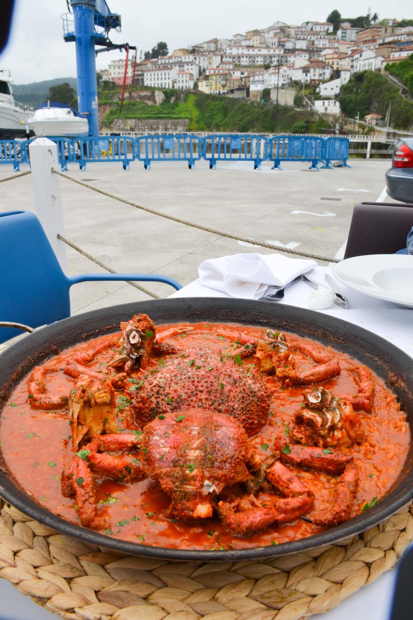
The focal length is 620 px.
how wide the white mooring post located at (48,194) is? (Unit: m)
0.15
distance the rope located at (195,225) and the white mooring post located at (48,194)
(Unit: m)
0.88
